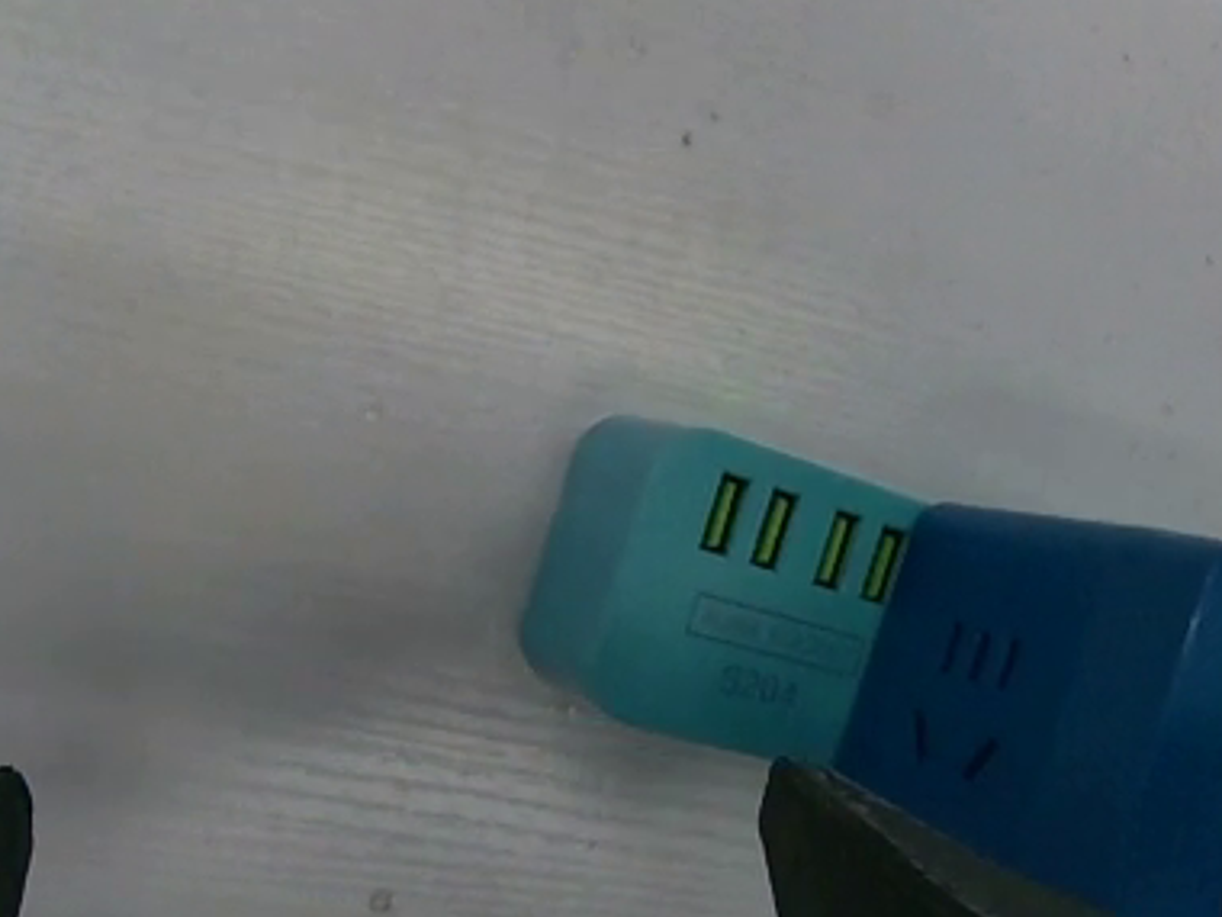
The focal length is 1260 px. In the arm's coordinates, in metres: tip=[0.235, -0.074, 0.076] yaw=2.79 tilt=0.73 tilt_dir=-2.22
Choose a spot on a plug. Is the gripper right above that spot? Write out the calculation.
Plug: pixel (1156, 738)
Going straight down, the gripper lands at: (310, 660)
Error right in the picture ≈ 0.090 m
Error up in the picture ≈ 0.004 m
Picture right, in the arm's axes = (cos(yaw), sin(yaw)) = (cos(2.79), sin(2.79)) = (-0.939, 0.344)
Picture up, in the arm's axes = (-sin(yaw), cos(yaw)) = (-0.344, -0.939)
Move = error right * picture right + error up * picture up = 0.090 * (-0.939, 0.344) + 0.004 * (-0.344, -0.939) = (-0.086, 0.027) m
Target = tip + move = (0.235, -0.074) + (-0.086, 0.027) = (0.149, -0.047) m
Distance to move = sqrt((-0.086)^2 + 0.027^2) = 0.090 m
Lined up (within 0.02 m)? 0.090 >= 0.02, so no
